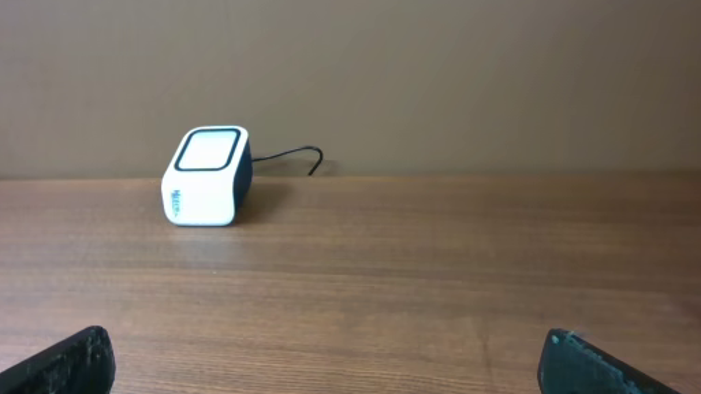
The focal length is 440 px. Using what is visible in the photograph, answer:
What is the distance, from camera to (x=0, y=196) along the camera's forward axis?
635 mm

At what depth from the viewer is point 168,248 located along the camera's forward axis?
0.484 m

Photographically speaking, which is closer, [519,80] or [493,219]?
[493,219]

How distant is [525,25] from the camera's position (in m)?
0.542

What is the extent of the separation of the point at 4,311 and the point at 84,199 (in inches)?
9.50

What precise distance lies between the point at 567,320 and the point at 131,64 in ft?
1.997

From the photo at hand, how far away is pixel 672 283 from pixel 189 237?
0.479 meters

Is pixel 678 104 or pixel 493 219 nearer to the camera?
pixel 493 219

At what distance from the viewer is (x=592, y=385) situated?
80mm

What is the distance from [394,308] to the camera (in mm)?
386

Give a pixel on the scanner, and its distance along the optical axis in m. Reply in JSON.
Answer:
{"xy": [209, 178], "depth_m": 0.506}

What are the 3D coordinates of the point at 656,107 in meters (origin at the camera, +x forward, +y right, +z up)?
(0.576, 0.387, 0.114)

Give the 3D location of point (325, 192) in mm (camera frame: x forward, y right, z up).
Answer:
(594, -34, 7)

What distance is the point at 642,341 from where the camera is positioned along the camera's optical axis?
1.128ft

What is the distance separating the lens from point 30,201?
24.19 inches

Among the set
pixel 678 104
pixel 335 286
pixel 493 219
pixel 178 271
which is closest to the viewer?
pixel 335 286

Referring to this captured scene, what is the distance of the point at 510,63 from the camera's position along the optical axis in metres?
0.565

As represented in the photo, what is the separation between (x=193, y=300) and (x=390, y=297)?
0.181m
